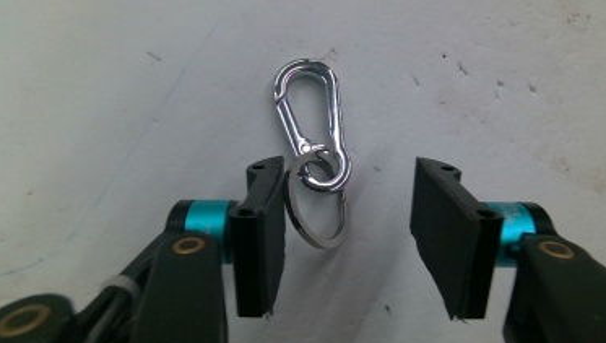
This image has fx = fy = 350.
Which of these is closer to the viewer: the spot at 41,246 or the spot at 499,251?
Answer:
spot at 499,251
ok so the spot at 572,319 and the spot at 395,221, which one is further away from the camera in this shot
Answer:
spot at 395,221
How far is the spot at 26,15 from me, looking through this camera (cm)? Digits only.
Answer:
12.3
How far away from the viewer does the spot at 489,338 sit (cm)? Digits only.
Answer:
11.3
